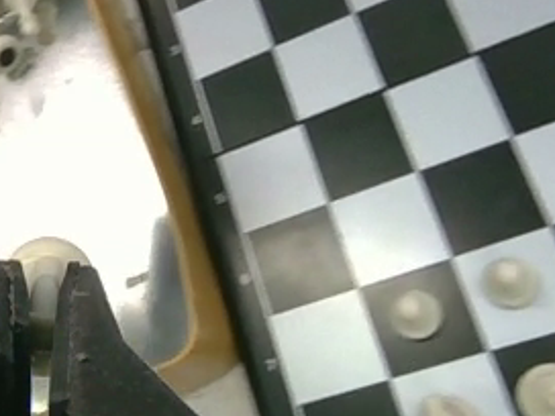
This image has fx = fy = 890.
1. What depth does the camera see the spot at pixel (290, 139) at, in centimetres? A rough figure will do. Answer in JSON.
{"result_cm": 33}
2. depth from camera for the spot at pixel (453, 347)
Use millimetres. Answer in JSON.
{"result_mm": 303}
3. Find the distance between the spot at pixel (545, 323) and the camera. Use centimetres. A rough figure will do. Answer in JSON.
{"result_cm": 30}
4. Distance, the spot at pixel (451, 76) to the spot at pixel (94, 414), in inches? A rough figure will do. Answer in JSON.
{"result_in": 10}
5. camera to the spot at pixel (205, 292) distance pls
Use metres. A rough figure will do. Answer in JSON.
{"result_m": 0.31}
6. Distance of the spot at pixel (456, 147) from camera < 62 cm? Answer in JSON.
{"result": true}
